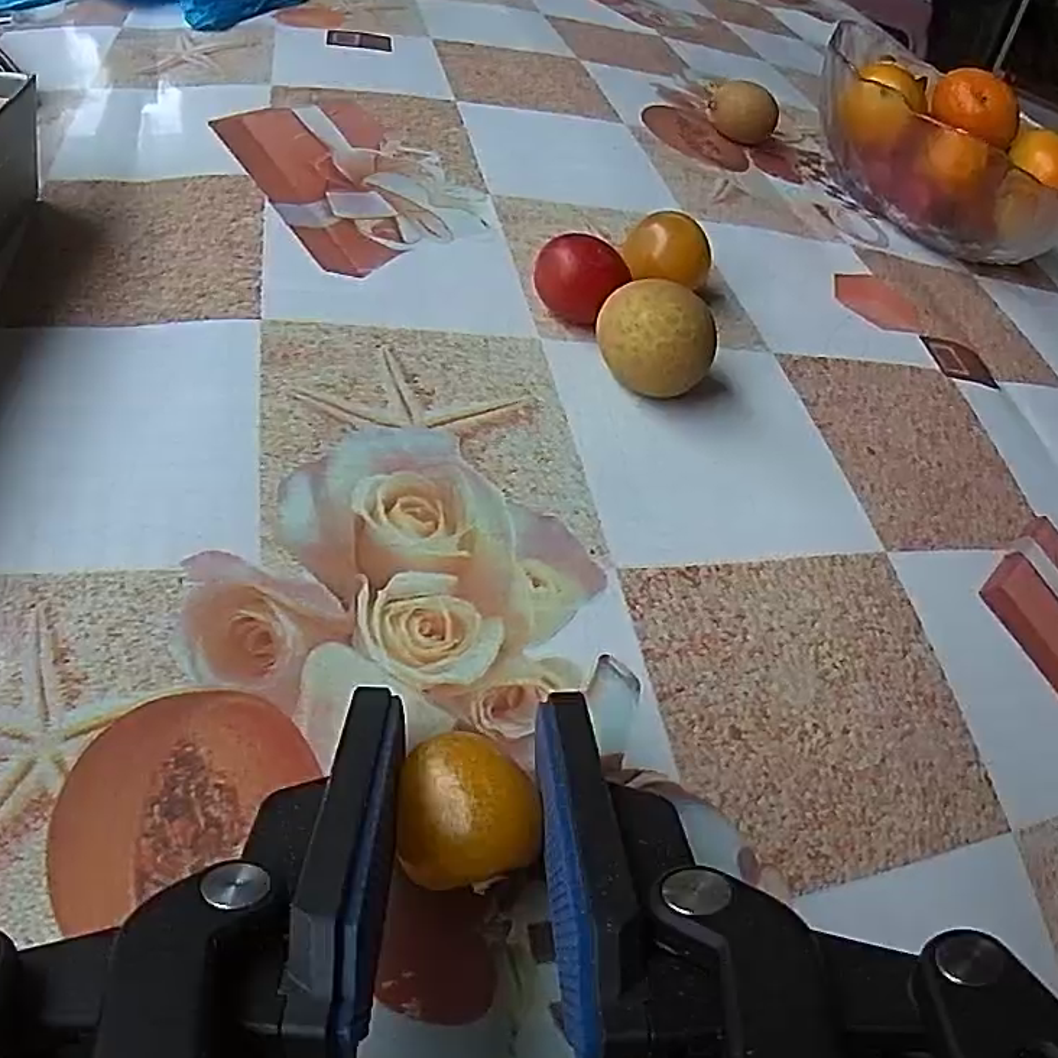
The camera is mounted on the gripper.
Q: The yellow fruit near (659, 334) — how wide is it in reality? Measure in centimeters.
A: The real width of the yellow fruit near (659, 334) is roughly 2.5 centimeters.
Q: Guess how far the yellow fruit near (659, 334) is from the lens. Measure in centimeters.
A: The yellow fruit near (659, 334) has a depth from the camera of 18.1 centimeters.
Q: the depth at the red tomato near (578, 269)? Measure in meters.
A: The distance between the lens and the red tomato near (578, 269) is 0.198 meters.
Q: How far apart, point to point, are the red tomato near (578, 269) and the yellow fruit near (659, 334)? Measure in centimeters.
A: The red tomato near (578, 269) and the yellow fruit near (659, 334) sit about 2.9 centimeters from each other.
